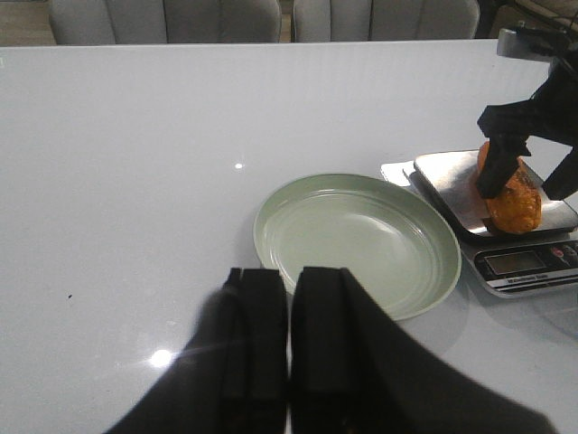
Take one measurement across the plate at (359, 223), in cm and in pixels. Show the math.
Physical size ≈ 19.5 cm
Edges: (257, 216), (460, 268)
Size in pixels = √((460 - 257)² + (268 - 216)²) = 210 px
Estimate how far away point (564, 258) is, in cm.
43.0
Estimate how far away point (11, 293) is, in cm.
37.5
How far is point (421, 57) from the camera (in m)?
0.87
